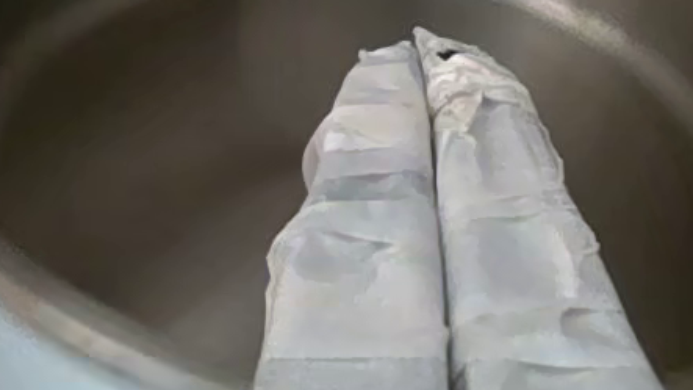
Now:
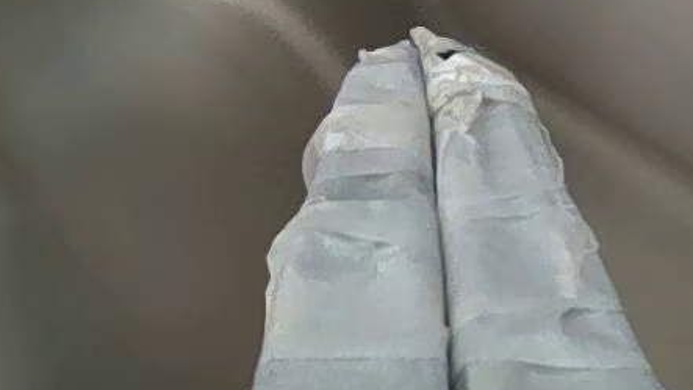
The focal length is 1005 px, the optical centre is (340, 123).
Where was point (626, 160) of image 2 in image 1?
out of view
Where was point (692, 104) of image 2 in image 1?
out of view
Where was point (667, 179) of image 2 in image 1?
out of view
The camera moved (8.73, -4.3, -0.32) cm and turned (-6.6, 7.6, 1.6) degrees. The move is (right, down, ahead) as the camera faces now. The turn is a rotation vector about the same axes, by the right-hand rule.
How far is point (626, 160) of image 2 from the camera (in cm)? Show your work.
Match in image 1: out of view, so can't triangulate
Estimated depth ≈ 45.4 cm
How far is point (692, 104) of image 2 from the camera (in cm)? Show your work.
Match in image 1: out of view, so can't triangulate
Estimated depth ≈ 43.1 cm
